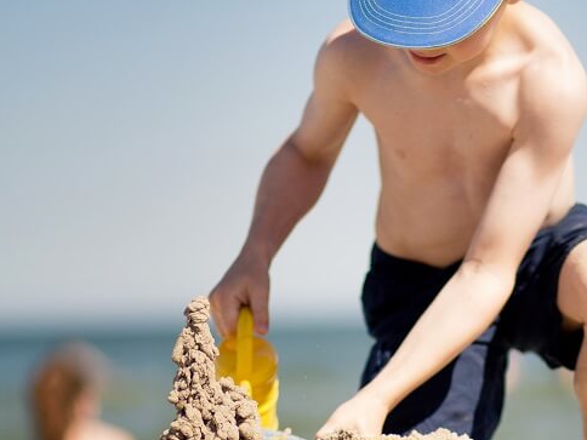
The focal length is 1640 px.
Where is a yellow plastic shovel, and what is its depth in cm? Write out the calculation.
Position in the image: (252, 367)
Endpoints: (235, 316), (274, 428)
Size in pixels = √((274 - 235)² + (428 - 316)²) = 119 px
Real size ≈ 12.0 cm
Depth = focal length · real size / size in pixels = 1640 · 12.0 / 119 = 165.4 cm
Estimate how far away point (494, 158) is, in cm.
165.7
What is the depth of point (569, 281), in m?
1.708
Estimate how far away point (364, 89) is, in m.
1.688
